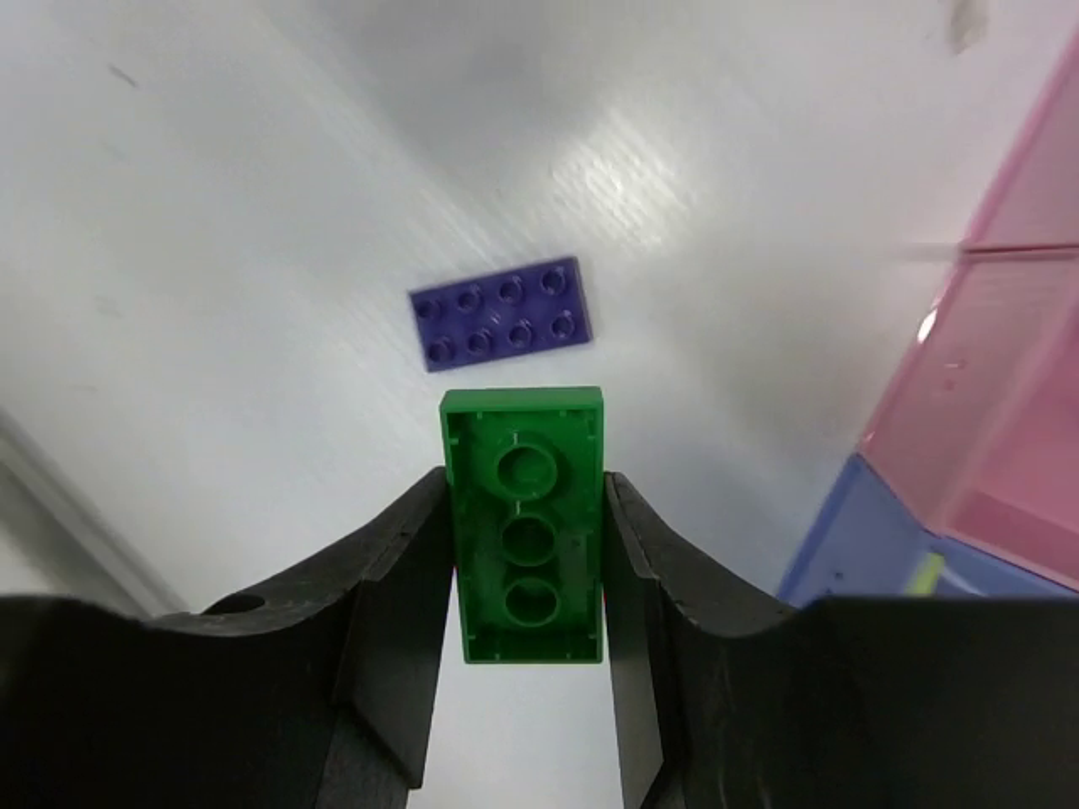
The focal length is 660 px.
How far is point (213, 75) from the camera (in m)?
0.248
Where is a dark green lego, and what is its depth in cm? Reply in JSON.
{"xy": [523, 447], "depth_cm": 12.9}
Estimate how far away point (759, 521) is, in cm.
24.5
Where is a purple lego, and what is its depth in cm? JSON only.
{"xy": [526, 310], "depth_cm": 23.6}
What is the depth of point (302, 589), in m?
0.079
